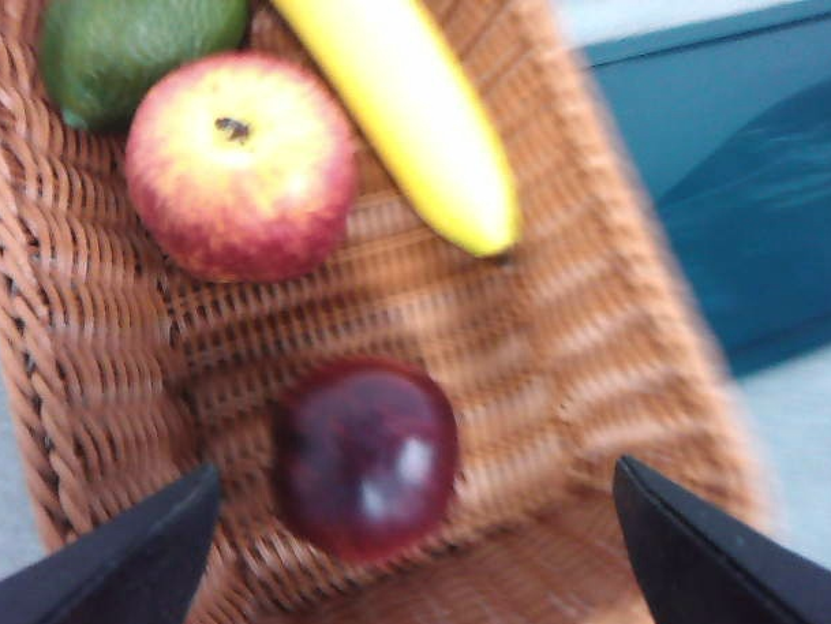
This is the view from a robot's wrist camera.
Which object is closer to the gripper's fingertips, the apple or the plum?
plum
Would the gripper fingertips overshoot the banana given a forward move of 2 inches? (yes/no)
no
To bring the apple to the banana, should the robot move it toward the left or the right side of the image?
right
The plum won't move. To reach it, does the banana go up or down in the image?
down
